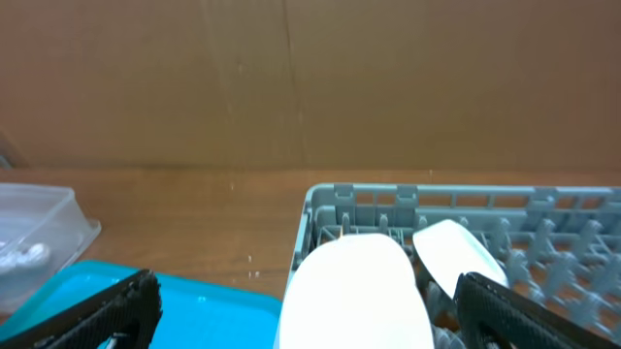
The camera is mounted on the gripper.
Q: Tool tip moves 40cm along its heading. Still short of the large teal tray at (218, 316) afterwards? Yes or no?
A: No.
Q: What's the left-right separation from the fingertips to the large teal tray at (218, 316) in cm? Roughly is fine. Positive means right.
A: -13
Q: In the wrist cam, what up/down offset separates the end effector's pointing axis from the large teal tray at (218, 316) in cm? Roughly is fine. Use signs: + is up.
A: -30
